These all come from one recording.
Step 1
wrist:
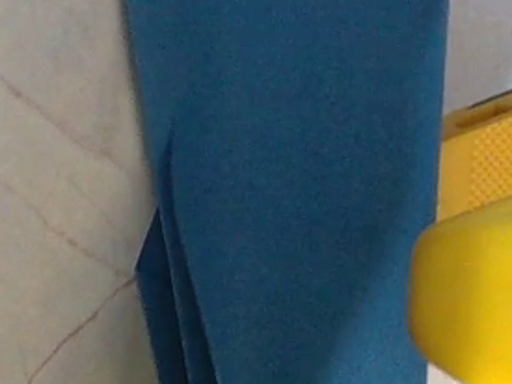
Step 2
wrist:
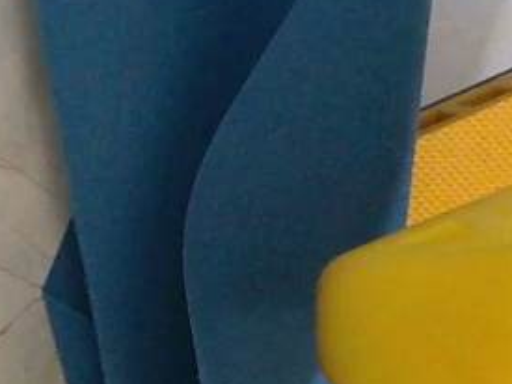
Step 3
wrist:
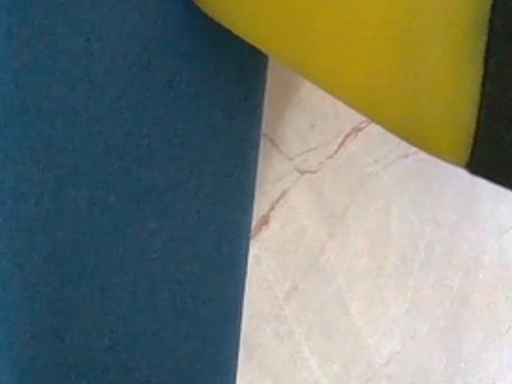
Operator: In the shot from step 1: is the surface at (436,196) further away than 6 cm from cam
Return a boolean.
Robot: True
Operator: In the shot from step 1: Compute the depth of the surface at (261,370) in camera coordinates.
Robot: About 9.6 cm.
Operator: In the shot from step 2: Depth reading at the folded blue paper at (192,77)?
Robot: About 9.4 cm.
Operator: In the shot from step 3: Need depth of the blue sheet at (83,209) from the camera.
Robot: About 7.7 cm.
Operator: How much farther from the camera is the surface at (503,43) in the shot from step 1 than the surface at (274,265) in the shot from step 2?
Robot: 7.8 cm.
